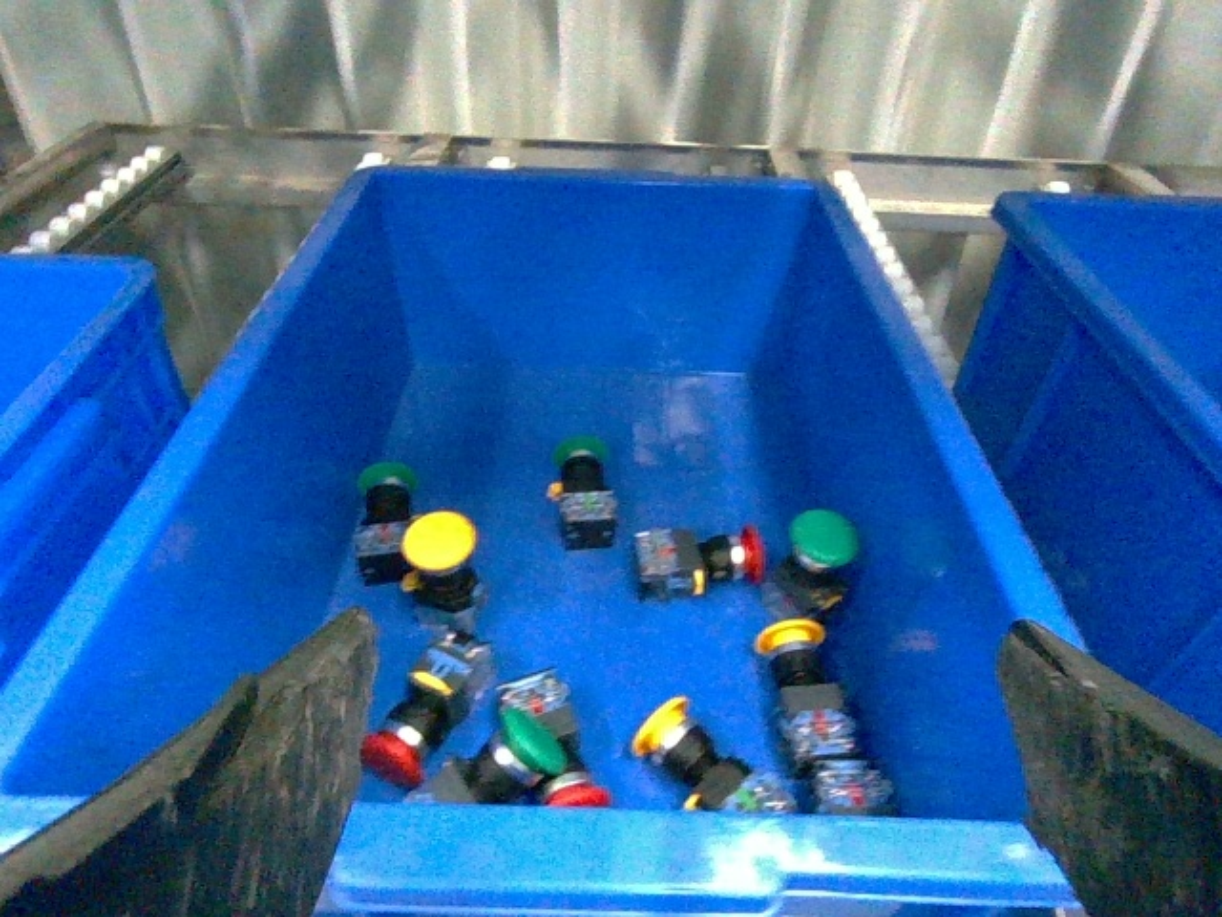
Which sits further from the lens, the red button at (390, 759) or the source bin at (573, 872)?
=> red button
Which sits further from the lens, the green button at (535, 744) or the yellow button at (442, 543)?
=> yellow button
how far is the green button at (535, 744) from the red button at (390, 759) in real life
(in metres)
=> 0.069
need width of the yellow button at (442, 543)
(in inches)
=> 1.6
